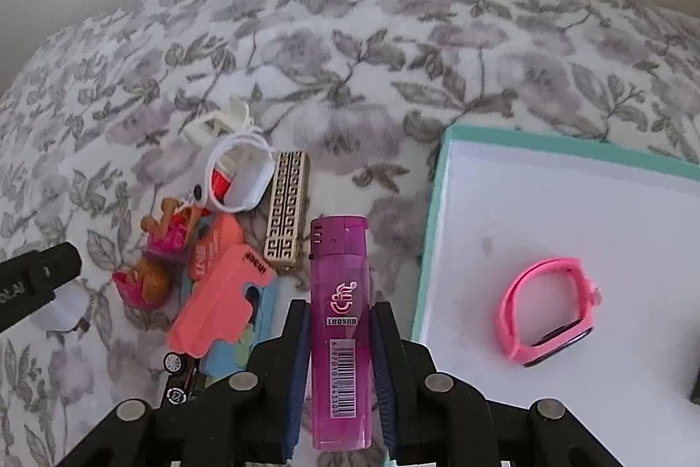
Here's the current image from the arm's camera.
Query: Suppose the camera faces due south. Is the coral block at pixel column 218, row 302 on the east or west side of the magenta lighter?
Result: East.
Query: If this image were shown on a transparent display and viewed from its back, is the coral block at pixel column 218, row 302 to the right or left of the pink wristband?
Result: Right.
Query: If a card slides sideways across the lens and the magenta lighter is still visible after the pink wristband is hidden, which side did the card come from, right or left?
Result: Right.
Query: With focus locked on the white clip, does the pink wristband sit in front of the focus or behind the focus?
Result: In front of the focus.
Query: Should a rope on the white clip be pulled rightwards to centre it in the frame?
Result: Yes.
